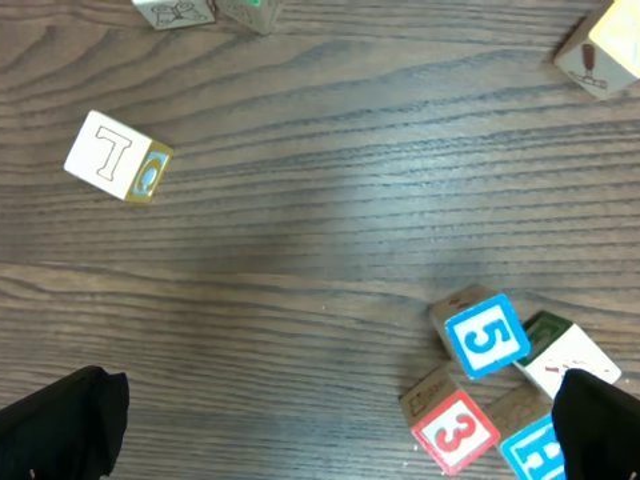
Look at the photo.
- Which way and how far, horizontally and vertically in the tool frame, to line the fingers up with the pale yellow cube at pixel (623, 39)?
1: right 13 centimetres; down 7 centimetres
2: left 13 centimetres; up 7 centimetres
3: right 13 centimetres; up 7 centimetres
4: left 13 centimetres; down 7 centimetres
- 3: right 13 centimetres; up 7 centimetres
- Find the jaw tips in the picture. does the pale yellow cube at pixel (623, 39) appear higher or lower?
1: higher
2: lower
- 1: higher
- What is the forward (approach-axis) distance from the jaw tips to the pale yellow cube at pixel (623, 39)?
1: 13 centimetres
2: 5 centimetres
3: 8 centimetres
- 1: 13 centimetres
